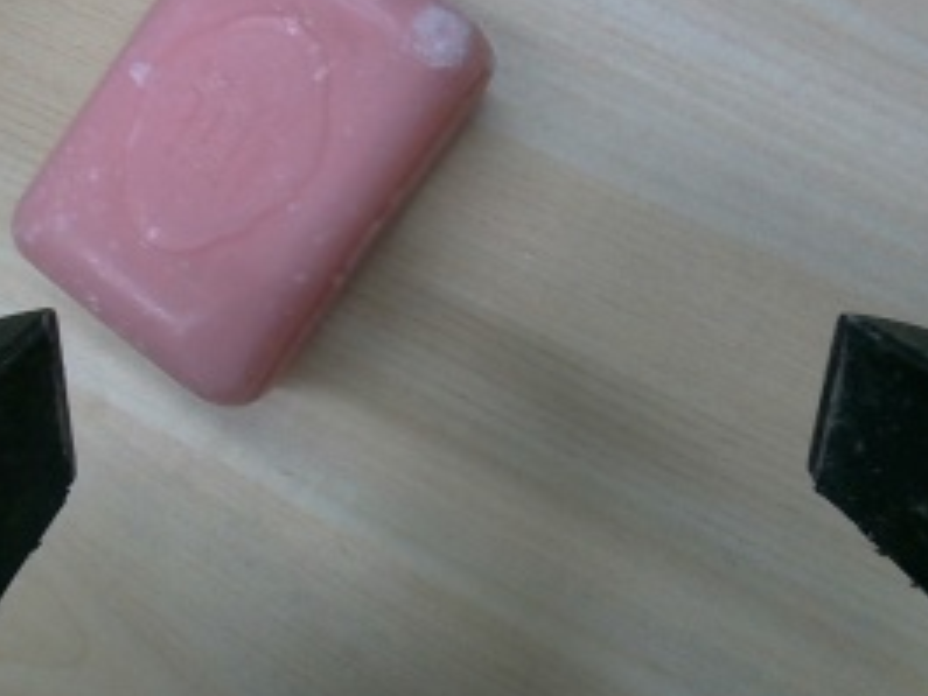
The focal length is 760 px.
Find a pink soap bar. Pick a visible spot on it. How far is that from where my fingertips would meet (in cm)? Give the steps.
Where the fingertips would meet: at (430, 330), depth ≈ 11.2 cm
Pink soap bar: at (253, 141), depth ≈ 12.2 cm
Forward = object depth - fingertip depth = 12.2 - 11.2 = 1.0 cm
Right of the fingertips ≈ -2.7 cm
Down from the fingertips ≈ -3.0 cm
Straight-line distance = √(forward² + right² + down²) = √(1.0² + (-2.7)² + (-3.0)²) = 4.2 cm
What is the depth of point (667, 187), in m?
0.14
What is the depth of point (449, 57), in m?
0.12
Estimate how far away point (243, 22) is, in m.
0.12
